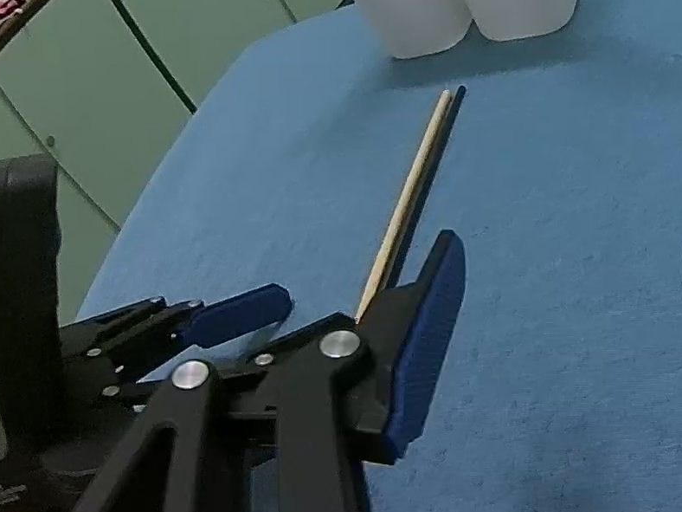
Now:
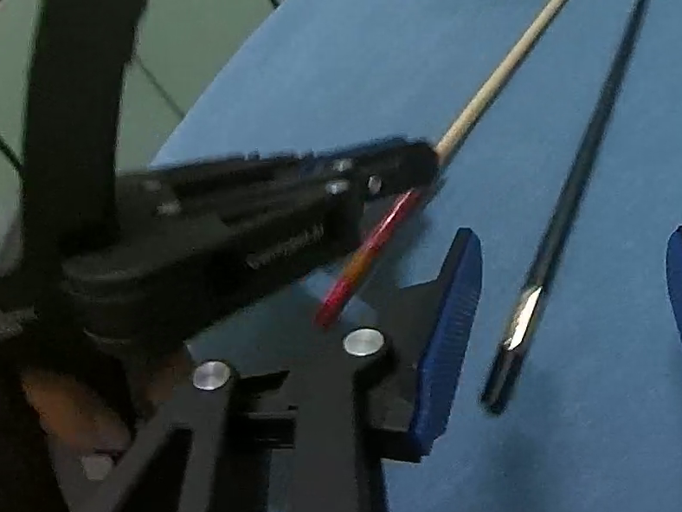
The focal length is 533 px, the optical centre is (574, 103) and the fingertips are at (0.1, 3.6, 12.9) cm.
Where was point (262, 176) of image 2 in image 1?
[168, 331]
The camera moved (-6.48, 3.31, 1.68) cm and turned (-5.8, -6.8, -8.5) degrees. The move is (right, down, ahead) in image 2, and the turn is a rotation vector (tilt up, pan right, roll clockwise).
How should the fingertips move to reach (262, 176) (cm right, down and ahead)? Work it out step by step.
In image 1: (168, 331)
Lens distortion: too large to triangulate
Estimated depth ≈ 17.8 cm
Right of the camera ≈ -12.0 cm
Down from the camera ≈ 2.8 cm
Offset = (right, down, depth) − fingertips = (-12.0, 2.8, 17.8) − (0.1, 3.6, 12.9) = (-12.1, -0.8, 4.9) cm
Between the fingers? no
